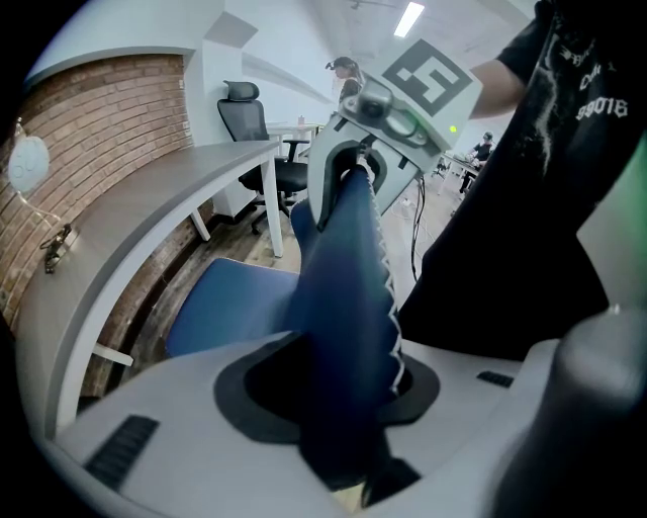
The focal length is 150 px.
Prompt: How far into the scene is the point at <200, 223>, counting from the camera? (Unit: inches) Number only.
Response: 39.2

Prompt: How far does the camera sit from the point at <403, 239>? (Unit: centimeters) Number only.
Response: 137.5

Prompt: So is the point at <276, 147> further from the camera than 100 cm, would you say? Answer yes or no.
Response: No.

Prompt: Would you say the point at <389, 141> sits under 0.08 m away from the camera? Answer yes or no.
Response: No.

